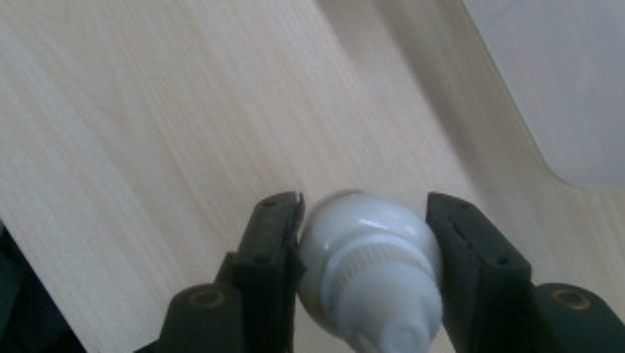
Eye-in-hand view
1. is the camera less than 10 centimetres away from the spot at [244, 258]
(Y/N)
Y
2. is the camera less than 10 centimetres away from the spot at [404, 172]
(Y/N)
N
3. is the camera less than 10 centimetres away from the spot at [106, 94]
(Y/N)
N
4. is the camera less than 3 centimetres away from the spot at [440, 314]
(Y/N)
N
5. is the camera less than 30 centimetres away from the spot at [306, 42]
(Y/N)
Y
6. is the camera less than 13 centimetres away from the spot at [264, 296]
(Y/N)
Y
